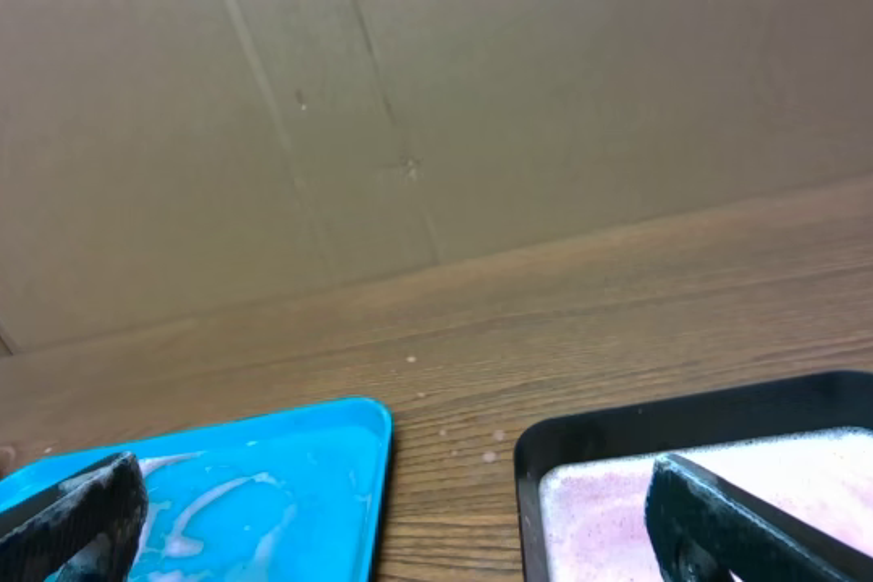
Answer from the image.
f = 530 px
Q: Estimate how much forward motion is left before the fingertips draw level with the light blue plate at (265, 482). Measure in cm.
A: roughly 22.5 centimetres
Q: By how much, and which way, is the light blue plate off to the side of the gripper (cm)?
A: left by 9.7 centimetres
Q: Relative to the gripper, how far over to the left or right is the black tray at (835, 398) (cm)?
A: right by 22.4 centimetres
Q: Distance the end effector must still advance to draw level with the black tray (cm)?
A: roughly 14.8 centimetres
